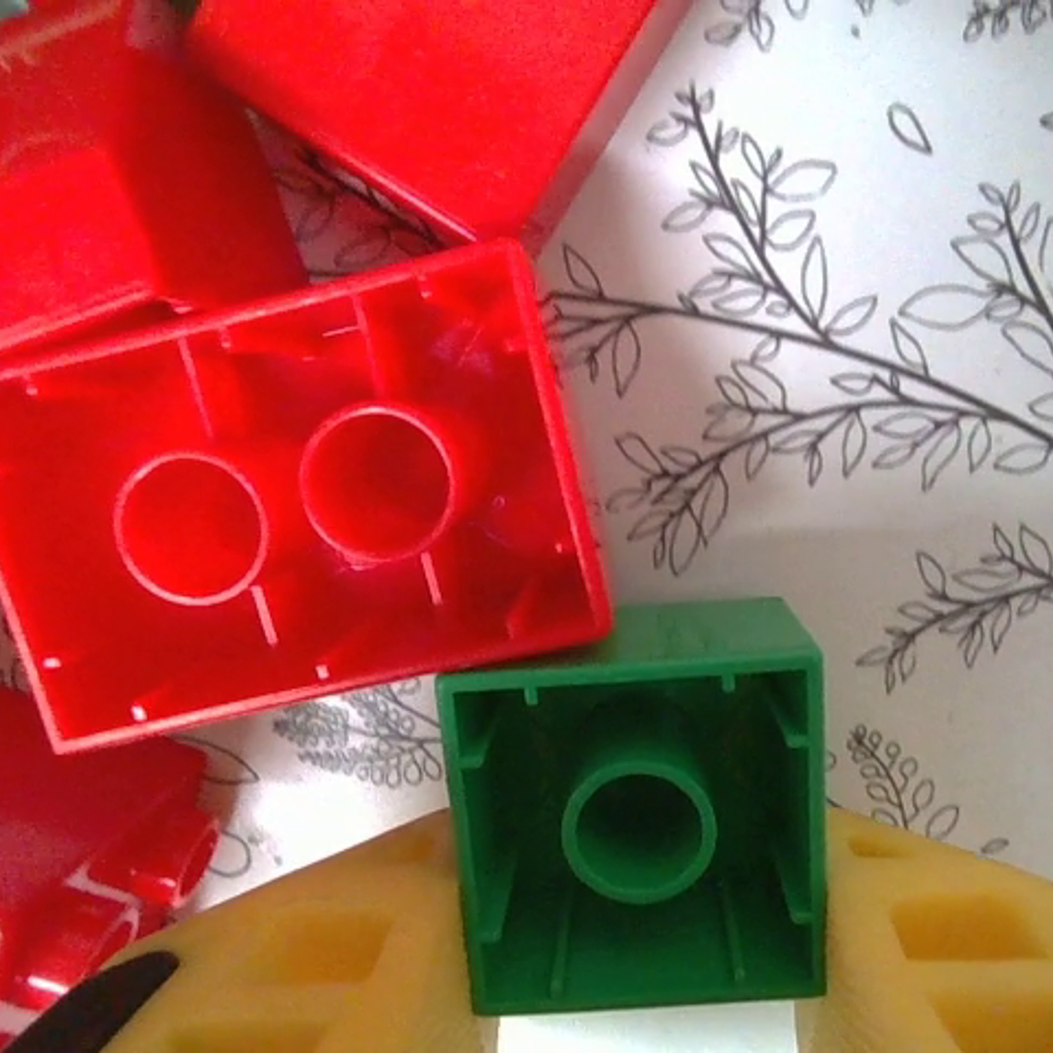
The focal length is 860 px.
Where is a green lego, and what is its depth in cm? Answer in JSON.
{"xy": [672, 714], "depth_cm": 8.3}
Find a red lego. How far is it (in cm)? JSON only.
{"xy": [310, 492], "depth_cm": 6.6}
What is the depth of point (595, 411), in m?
0.089
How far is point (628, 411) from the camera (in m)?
0.089
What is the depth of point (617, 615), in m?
0.087
